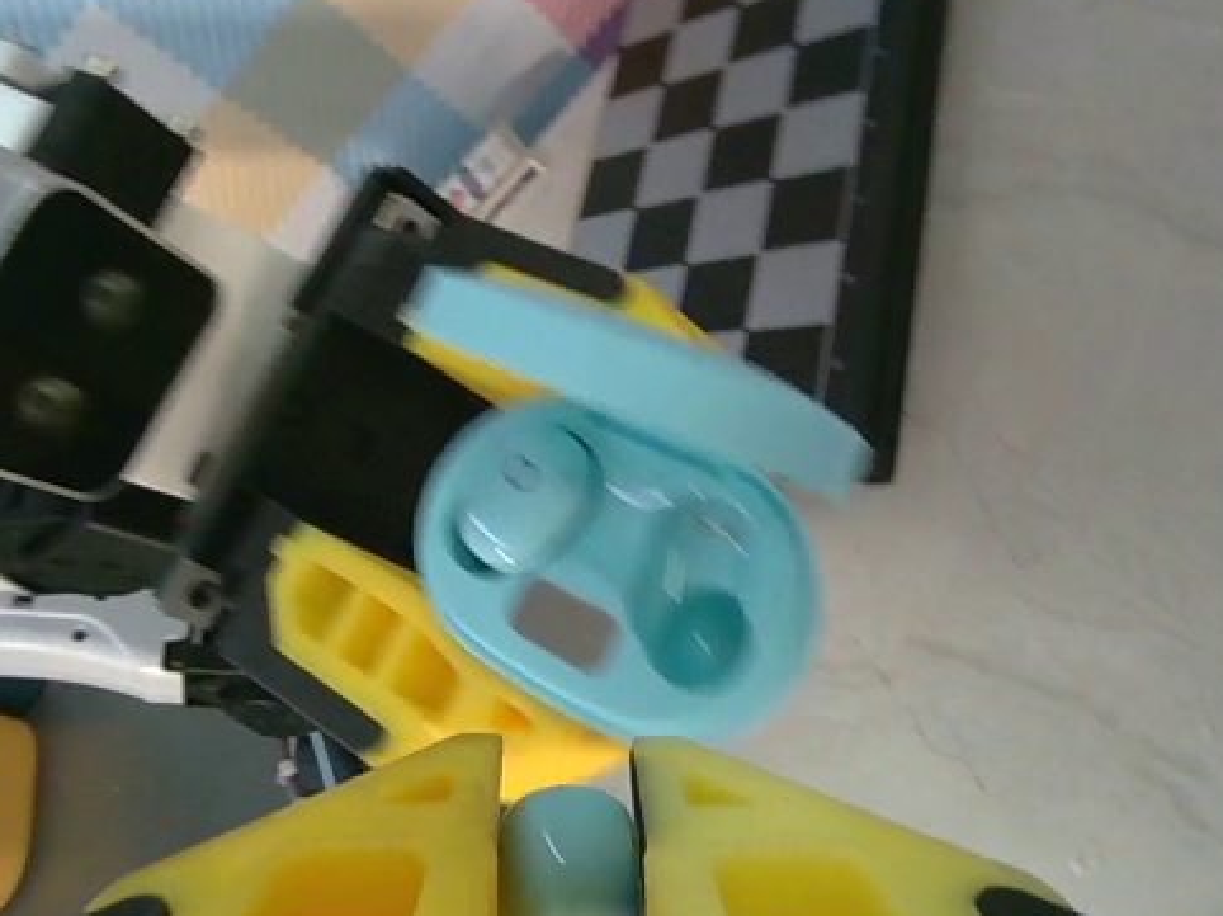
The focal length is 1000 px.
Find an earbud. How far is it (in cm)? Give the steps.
Position in the image: (529, 501)
Endpoints: (488, 567), (573, 435)
Span in the image = sqrt((573 - 488)^2 + (567 - 435)^2) = 157 px
True span: about 2.2 cm
Depth = focal length * true span / span in the image = 1000 * 2.2 / 157 = 14.0 cm
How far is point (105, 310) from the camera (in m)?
0.144
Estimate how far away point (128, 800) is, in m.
0.664
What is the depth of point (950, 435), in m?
0.410
